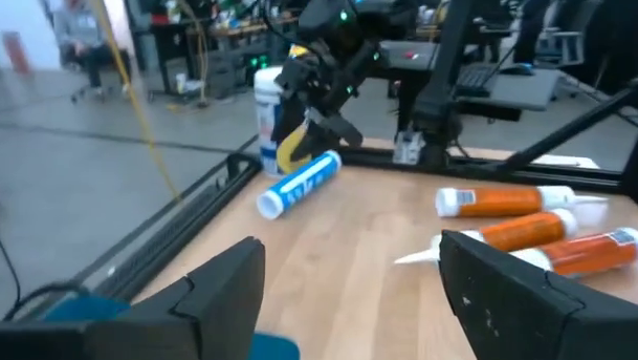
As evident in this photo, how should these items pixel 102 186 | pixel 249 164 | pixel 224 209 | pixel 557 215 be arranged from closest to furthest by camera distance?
pixel 557 215
pixel 224 209
pixel 249 164
pixel 102 186

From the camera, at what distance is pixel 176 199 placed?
7.525 feet

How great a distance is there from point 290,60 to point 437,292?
1.185ft

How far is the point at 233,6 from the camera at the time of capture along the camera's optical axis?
15.865 ft

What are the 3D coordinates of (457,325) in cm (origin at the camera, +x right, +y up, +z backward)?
(15.9, -16.8, -38.8)

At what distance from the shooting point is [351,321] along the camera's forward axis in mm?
397

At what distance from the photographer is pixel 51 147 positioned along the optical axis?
10.239ft

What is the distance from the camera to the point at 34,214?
7.052ft

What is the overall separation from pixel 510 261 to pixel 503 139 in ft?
9.948

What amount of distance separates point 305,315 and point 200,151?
2817 millimetres

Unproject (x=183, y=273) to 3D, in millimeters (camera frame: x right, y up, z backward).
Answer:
(-188, -130, -470)

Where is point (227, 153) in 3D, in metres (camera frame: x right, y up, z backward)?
(-0.795, 0.228, -2.957)

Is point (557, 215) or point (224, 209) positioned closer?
point (557, 215)

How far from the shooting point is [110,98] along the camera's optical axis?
4.561 metres

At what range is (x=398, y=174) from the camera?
71.9 centimetres

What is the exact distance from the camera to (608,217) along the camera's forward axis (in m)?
0.572

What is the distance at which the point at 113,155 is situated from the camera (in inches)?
115.83

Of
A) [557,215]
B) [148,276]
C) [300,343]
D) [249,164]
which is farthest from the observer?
[249,164]

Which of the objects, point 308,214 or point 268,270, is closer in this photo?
point 268,270

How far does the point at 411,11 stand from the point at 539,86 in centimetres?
87.0

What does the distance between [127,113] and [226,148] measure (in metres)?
1.769

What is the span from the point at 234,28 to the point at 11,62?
3.702 metres
